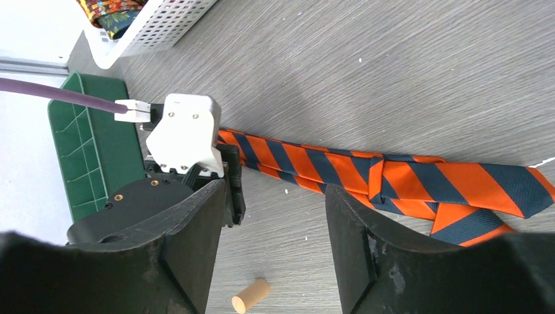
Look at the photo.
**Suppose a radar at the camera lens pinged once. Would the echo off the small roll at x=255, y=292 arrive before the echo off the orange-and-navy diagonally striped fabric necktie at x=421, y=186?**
No.

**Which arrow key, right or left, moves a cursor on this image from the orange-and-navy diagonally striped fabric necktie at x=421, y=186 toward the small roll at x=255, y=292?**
Left.

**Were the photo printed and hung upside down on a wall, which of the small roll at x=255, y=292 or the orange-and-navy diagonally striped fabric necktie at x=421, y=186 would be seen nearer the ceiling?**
The small roll.

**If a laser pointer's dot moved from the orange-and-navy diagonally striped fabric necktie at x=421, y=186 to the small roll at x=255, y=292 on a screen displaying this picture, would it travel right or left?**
Left.

